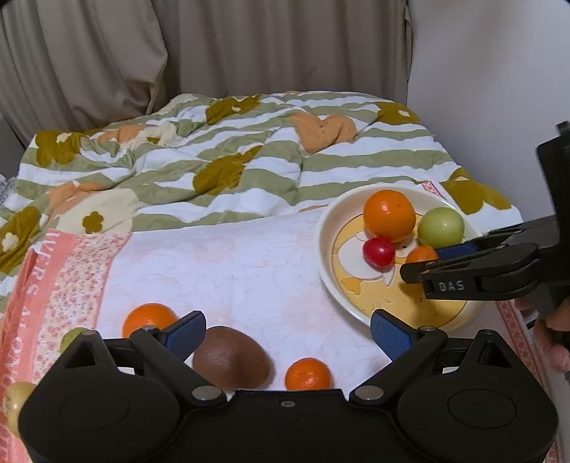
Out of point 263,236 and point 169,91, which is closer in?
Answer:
point 263,236
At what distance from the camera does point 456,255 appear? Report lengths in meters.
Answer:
around 0.215 m
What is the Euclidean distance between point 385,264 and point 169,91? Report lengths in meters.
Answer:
around 1.294 m
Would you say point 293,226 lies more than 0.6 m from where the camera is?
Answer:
no
